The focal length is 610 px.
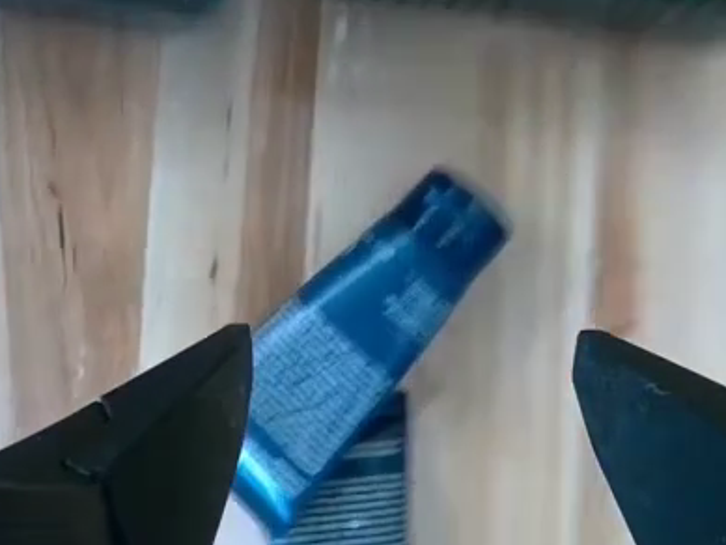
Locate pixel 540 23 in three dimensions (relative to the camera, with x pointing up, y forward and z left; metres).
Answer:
(0.077, 0.185, -0.055)

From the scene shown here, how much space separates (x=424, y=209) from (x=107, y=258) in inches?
3.49

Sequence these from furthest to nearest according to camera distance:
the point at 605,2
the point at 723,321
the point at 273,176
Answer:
the point at 723,321
the point at 273,176
the point at 605,2

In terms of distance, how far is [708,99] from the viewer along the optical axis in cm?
19.3

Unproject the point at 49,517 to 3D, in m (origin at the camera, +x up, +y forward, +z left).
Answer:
(-0.020, 0.049, 0.026)

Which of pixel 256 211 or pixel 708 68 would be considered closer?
pixel 256 211

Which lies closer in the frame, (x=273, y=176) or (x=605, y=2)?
(x=605, y=2)

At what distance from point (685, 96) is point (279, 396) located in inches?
6.20

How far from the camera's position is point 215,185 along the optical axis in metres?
0.171

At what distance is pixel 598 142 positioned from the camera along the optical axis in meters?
0.188

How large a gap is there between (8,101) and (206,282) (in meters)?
0.073

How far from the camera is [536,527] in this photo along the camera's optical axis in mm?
187

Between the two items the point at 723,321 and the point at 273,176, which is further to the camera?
the point at 723,321

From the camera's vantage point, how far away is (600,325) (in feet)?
0.620

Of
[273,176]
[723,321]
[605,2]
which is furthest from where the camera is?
[723,321]

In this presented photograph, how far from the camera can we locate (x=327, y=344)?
0.158 meters

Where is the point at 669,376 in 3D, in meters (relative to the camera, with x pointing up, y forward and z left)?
(-0.015, 0.085, -0.043)

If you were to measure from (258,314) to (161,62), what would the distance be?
0.250 ft

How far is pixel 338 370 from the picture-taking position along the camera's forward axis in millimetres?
158

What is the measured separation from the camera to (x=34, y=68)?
0.164 m

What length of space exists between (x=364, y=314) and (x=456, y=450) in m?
0.057

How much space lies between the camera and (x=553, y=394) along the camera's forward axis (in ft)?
0.613
